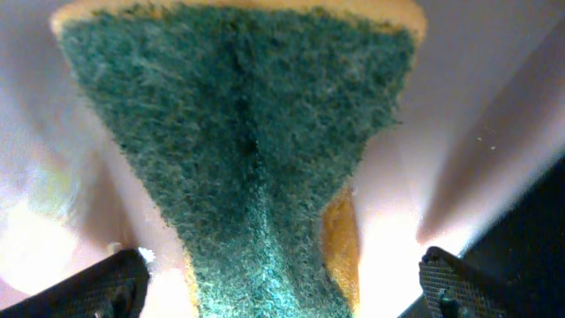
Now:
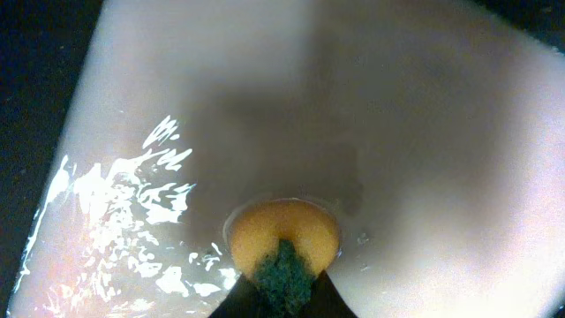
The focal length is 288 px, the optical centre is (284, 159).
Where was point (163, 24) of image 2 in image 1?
out of view
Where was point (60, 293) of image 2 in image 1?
out of view
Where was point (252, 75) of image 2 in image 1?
out of view
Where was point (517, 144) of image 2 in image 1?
out of view
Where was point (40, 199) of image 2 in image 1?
out of view
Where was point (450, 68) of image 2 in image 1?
out of view
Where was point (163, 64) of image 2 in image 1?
out of view
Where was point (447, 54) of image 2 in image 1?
out of view
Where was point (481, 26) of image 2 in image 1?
out of view
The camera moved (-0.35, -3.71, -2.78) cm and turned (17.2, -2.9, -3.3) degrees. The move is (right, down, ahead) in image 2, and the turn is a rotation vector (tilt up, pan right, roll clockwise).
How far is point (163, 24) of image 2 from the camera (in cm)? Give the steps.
Match in image 1: out of view, so can't triangulate
Estimated depth ≈ 7.4 cm
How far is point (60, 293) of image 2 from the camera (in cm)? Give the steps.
Match in image 1: out of view, so can't triangulate
Estimated depth ≈ 9.3 cm
